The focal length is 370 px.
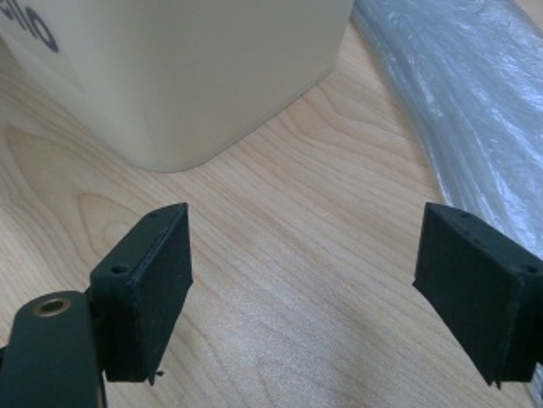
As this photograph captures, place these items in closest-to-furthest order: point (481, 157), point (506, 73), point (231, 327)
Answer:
point (231, 327) < point (481, 157) < point (506, 73)

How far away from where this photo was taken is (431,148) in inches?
6.88

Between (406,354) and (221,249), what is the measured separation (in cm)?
7.5

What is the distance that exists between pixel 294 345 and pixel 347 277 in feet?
0.106

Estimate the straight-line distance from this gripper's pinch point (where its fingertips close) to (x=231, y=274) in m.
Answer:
0.039

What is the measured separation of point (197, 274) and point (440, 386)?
9.0 centimetres

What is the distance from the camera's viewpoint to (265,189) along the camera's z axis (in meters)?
0.159

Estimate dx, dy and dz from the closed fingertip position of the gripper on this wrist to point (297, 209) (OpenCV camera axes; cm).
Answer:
(0.1, -0.4, 4.2)

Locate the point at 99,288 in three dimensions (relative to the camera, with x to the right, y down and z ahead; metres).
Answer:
(-0.030, 0.015, 0.064)

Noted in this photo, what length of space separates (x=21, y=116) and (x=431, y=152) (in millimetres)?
196

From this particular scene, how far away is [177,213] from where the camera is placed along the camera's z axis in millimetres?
92

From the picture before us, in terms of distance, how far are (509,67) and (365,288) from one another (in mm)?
163

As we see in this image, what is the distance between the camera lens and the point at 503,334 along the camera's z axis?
68 mm

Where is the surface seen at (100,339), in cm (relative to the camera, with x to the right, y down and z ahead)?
(-3.0, 2.4, 6.6)

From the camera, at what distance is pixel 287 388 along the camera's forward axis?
11.5 centimetres

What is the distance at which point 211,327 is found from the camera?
124 mm

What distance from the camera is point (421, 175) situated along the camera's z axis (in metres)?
0.170

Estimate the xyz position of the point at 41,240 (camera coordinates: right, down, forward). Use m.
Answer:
(-0.087, 0.014, 0.139)

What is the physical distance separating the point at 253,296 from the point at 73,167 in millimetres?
97

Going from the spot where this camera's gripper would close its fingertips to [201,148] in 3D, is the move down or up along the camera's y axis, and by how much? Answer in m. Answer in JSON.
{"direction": "up", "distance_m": 0.030}

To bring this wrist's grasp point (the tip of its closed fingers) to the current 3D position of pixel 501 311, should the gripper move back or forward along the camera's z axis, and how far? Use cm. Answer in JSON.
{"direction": "back", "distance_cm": 4.4}

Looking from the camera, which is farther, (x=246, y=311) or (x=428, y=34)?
(x=428, y=34)

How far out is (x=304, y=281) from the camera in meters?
0.136

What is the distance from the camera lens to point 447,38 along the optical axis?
0.703 ft

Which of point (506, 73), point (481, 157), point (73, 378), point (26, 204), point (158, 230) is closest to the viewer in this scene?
point (73, 378)

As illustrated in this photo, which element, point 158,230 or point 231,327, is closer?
point 158,230

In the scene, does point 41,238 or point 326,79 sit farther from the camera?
point 326,79
